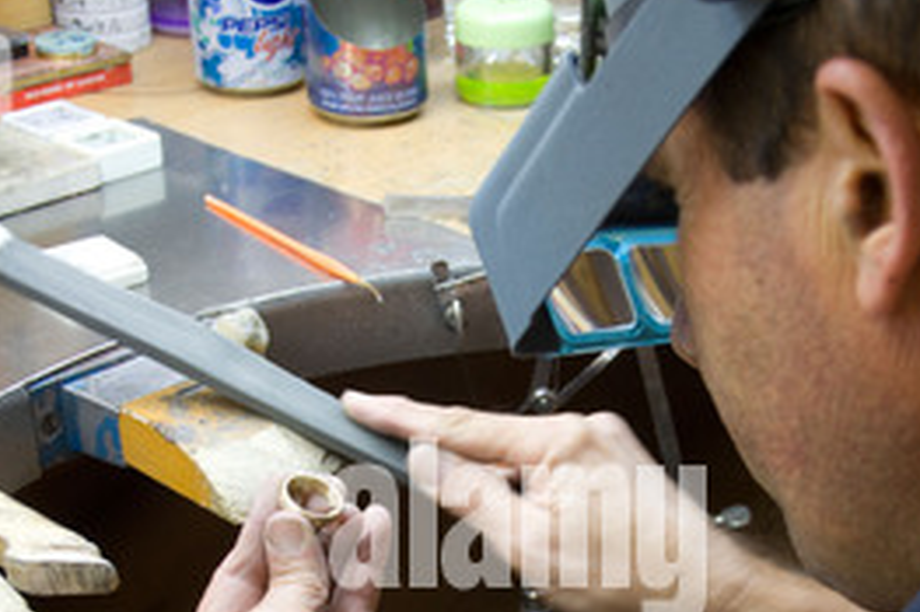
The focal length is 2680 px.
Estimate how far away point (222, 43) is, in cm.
155.1
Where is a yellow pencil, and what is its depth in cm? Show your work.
Pixel: (288, 243)
Opposite edges: (204, 201), (379, 295)
Span in pixels = sqrt((379 - 204)**2 + (295 - 201)**2) = 199 px
Actual span ~ 10.0 cm
Distance = focal length * actual span / span in pixels = 2680 * 10.0 / 199 = 134.7 cm
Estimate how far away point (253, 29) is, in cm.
154.8
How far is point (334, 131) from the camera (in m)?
1.533
